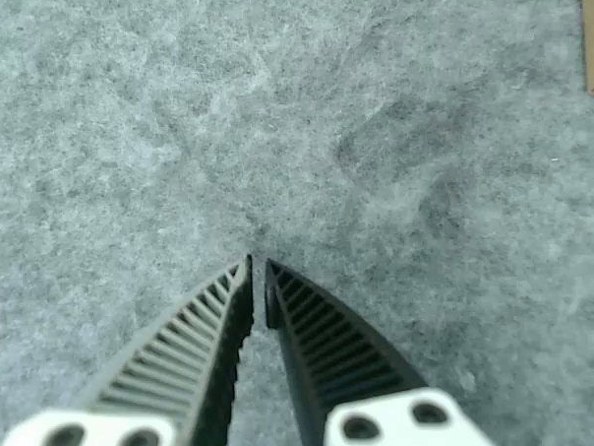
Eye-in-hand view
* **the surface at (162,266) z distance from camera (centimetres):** 14.3
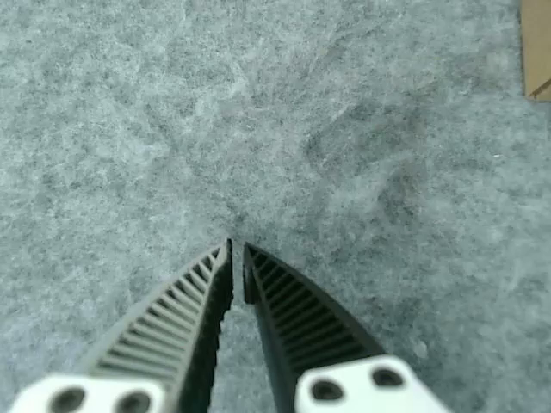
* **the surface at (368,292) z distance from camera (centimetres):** 13.8
